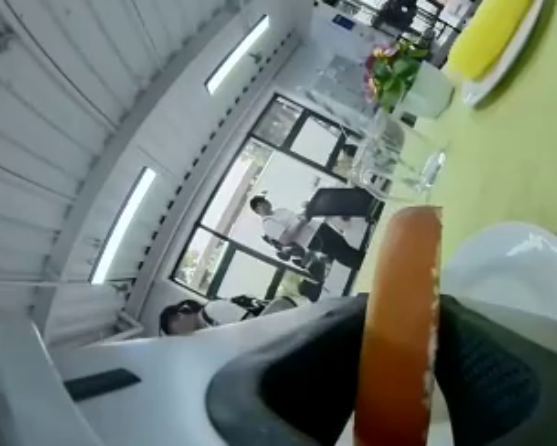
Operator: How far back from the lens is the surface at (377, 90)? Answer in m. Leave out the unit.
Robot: 0.35
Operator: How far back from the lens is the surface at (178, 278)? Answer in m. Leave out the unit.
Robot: 4.50
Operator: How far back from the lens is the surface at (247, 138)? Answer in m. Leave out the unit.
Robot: 4.59
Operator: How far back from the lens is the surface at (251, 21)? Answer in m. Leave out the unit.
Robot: 3.16
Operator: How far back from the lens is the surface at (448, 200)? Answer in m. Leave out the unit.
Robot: 0.24
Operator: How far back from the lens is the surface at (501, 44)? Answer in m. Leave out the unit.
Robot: 0.17
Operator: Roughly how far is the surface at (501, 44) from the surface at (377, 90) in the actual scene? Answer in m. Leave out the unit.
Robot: 0.19
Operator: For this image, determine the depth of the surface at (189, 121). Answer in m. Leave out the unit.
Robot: 3.56
